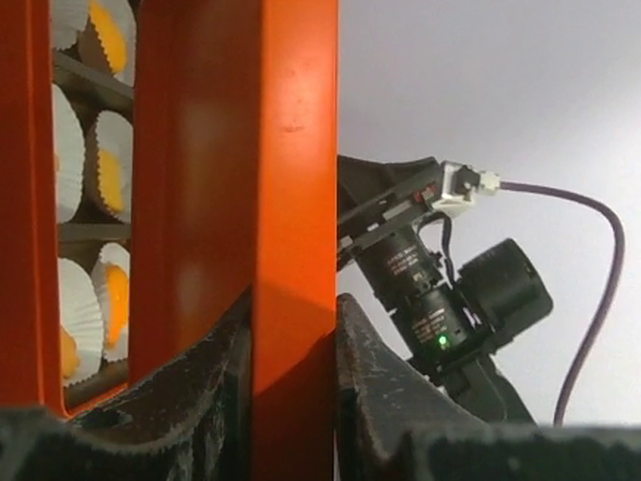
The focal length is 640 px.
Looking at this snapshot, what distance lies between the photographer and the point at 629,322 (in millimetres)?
770

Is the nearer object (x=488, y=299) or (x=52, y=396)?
(x=52, y=396)

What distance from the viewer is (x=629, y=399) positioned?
2.537ft

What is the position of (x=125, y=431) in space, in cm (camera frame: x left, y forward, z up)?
(2.1, 7.1, -2.1)

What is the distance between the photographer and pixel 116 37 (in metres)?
0.50

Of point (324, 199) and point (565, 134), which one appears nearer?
point (324, 199)

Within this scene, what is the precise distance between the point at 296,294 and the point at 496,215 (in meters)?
0.72

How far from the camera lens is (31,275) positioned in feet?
1.14

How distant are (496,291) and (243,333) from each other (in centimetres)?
40.9

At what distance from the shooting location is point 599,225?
0.77 meters

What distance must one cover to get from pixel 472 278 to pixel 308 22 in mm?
414

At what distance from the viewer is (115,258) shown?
50.9cm

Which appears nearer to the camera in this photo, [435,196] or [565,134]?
[435,196]

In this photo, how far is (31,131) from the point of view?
0.34m

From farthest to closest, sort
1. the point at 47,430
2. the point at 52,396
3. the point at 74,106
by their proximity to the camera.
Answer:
the point at 74,106 > the point at 52,396 > the point at 47,430

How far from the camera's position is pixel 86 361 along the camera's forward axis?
440 millimetres

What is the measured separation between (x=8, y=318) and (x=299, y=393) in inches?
11.58

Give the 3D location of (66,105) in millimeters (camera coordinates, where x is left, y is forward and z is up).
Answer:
(173, 433, 93)

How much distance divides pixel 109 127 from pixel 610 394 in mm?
656

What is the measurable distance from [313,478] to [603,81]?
2.562 ft

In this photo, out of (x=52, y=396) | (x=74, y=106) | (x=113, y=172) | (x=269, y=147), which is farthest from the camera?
(x=113, y=172)

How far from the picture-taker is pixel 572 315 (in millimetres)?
778

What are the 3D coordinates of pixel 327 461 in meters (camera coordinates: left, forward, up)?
(-0.001, 0.108, -0.037)
